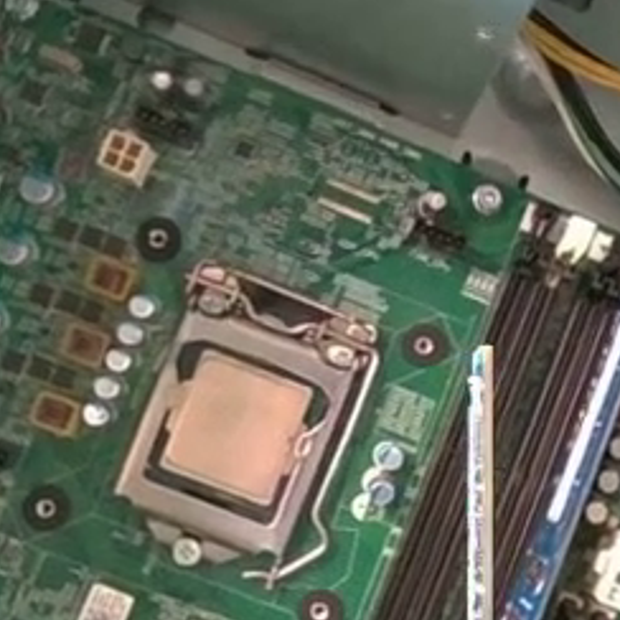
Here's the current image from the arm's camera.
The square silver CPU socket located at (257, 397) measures 51 mm across.
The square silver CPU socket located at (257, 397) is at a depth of 260 mm.
